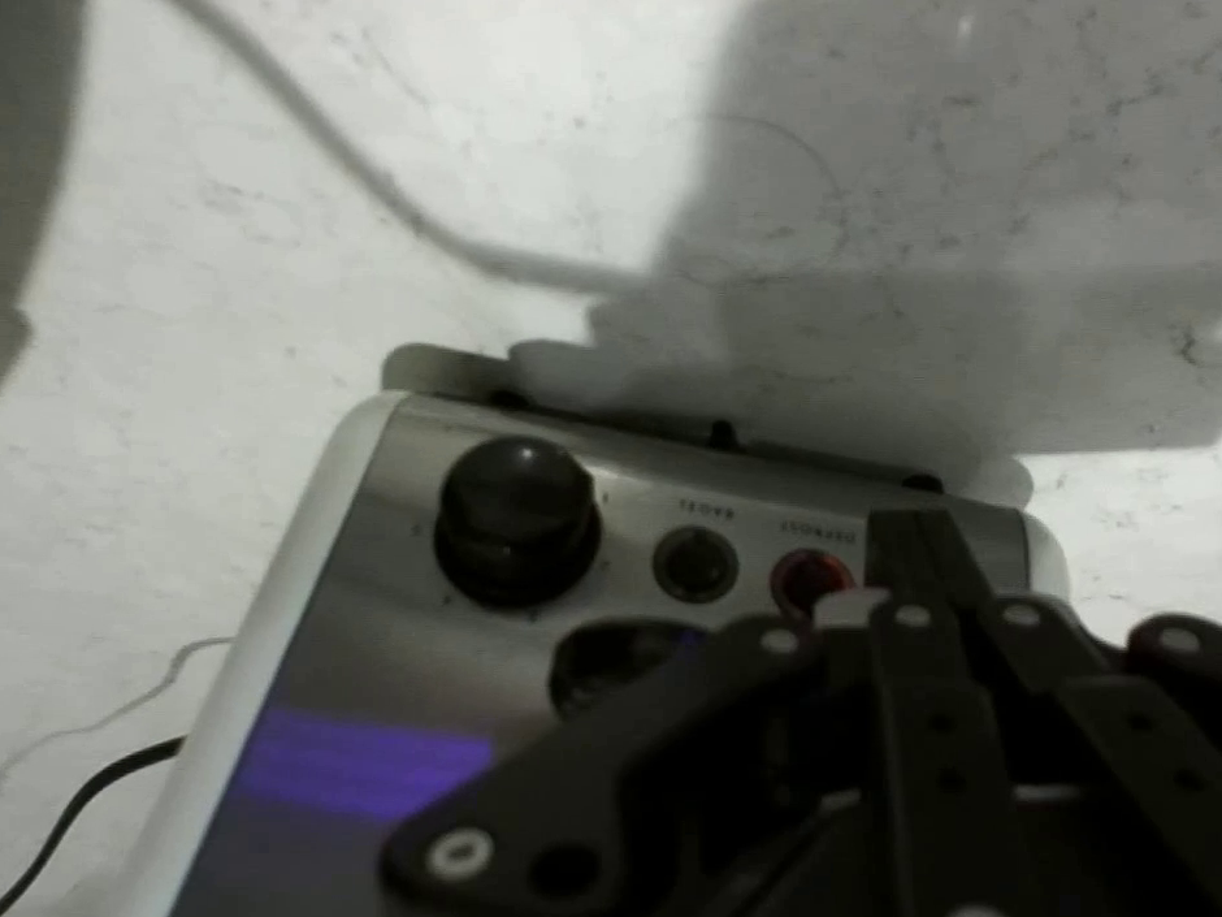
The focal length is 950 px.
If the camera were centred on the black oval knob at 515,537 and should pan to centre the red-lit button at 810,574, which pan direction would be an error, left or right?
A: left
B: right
A
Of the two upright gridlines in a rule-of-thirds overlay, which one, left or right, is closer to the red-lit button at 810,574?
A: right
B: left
A
